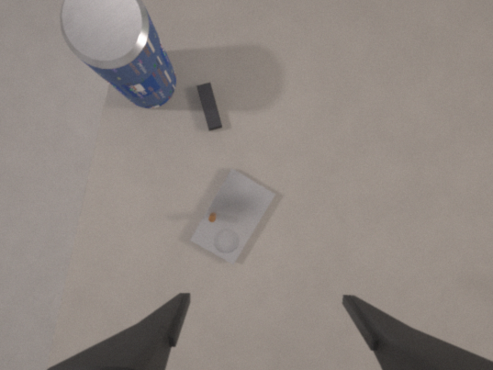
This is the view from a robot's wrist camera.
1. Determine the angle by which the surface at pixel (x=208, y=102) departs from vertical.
90 degrees
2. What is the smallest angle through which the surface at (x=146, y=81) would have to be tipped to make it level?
90 degrees
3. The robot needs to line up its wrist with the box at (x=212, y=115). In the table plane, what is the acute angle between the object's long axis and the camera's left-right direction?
75 degrees
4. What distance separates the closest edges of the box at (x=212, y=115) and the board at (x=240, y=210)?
5.1 centimetres
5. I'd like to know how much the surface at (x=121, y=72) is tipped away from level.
90 degrees
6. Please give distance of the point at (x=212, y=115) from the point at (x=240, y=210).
11.9 centimetres
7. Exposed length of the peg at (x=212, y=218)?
2.7 centimetres
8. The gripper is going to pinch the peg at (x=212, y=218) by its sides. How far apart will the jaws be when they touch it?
0.8 centimetres
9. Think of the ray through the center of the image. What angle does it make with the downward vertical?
5 degrees
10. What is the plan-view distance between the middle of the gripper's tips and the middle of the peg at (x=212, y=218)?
3.3 centimetres
